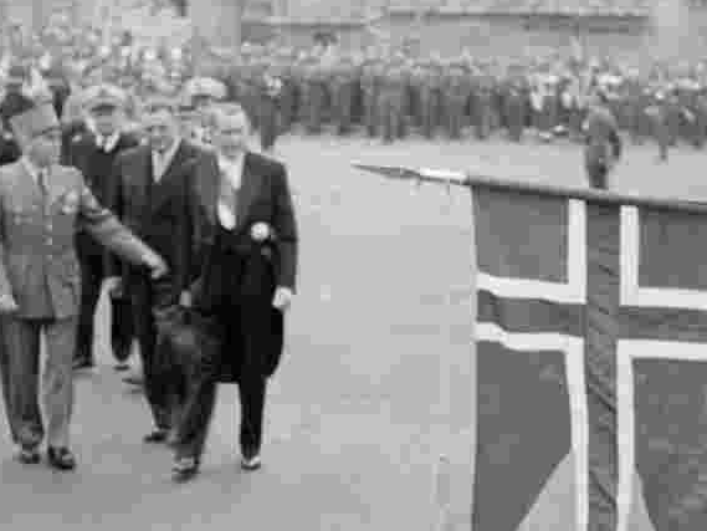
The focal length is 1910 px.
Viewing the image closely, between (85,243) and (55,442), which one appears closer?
(55,442)

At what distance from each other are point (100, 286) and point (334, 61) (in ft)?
92.5

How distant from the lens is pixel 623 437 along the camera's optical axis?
5.62 m

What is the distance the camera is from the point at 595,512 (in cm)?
573

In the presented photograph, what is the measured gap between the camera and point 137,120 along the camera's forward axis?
14751mm

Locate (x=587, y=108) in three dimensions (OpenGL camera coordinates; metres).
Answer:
(4.70, 3.16, -38.33)

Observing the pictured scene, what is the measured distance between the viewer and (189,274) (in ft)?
32.9

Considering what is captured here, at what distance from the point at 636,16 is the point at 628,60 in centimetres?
111

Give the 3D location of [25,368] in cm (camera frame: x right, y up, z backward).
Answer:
(-169, -53, -998)

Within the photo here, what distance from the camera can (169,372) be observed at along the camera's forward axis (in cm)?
1042

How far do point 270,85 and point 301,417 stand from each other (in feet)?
83.1

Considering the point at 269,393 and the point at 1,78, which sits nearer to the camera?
the point at 269,393

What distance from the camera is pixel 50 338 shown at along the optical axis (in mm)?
9895

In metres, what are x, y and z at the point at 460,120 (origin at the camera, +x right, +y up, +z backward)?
(2.24, 3.06, -40.13)

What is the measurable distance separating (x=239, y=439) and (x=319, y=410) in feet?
4.18

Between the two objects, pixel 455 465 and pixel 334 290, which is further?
pixel 334 290

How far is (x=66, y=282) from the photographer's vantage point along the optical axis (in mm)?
9838

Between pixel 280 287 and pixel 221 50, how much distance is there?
35.5m

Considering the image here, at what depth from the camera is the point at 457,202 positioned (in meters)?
24.8

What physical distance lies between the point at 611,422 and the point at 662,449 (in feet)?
0.56

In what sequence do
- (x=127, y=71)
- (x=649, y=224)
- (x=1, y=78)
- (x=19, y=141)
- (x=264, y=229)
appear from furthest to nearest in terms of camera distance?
(x=127, y=71)
(x=1, y=78)
(x=19, y=141)
(x=264, y=229)
(x=649, y=224)

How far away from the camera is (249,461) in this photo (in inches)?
387

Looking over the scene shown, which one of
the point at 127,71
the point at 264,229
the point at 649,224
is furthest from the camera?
the point at 127,71
